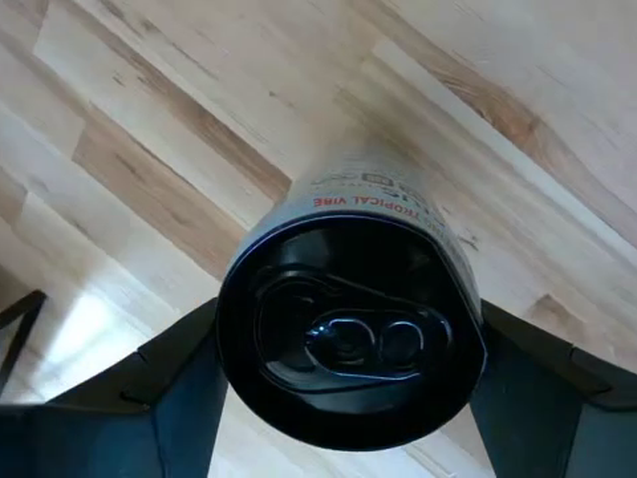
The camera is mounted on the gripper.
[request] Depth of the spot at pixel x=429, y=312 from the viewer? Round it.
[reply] 9 centimeters
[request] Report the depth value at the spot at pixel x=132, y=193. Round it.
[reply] 27 centimeters
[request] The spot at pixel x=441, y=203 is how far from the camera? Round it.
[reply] 23 centimeters
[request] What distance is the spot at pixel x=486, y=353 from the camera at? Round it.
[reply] 9 centimeters
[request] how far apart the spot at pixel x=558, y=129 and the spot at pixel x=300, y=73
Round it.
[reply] 13 centimeters
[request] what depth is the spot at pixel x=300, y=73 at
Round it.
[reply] 22 centimeters
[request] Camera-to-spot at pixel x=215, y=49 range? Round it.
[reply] 22 centimeters
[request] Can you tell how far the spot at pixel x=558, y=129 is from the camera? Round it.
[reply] 20 centimeters
